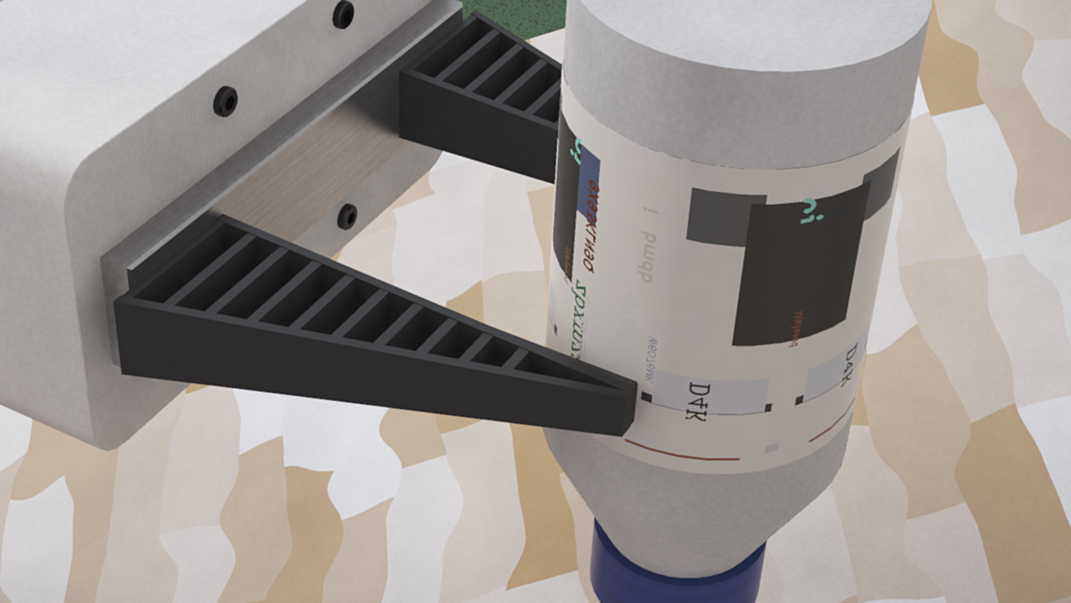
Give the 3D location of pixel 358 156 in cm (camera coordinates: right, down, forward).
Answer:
(-3.2, -2.6, 33.6)

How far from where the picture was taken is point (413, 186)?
0.63m

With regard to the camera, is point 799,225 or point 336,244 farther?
point 336,244

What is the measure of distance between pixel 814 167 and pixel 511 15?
156.4cm

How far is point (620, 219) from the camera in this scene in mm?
264

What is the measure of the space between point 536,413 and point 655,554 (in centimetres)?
4.1

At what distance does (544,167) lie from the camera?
33.4cm

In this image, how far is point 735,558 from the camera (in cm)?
31.0

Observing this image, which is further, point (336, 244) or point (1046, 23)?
point (1046, 23)

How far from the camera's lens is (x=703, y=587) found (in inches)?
12.37

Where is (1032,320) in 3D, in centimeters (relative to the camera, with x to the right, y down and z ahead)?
(13.4, 0.5, 50.8)

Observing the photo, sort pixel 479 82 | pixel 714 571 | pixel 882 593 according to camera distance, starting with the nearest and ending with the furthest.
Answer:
pixel 714 571
pixel 479 82
pixel 882 593

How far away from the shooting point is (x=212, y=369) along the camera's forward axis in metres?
0.29

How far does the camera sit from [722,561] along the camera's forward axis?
0.31 meters

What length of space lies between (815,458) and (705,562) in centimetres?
2.9

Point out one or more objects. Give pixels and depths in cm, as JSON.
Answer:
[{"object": "bottle", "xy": [721, 265], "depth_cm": 26.1}]

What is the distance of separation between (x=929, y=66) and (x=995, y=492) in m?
0.17

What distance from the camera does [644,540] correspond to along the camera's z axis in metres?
0.30
